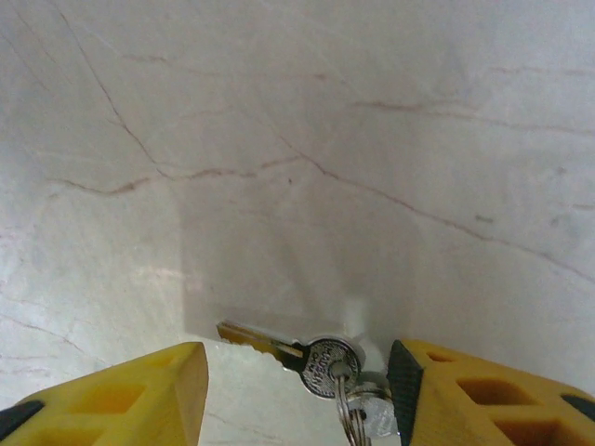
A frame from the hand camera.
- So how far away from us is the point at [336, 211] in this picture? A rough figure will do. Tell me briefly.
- The range from the camera to the point at [336, 211] is 9 centimeters.
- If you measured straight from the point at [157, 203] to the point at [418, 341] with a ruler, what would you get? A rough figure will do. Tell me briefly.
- Measured point to point, the point at [157, 203] and the point at [418, 341] are 7 centimeters apart.
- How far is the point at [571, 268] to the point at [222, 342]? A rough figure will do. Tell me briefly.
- Going straight from the point at [571, 268] to the point at [222, 342] covers 9 centimeters.
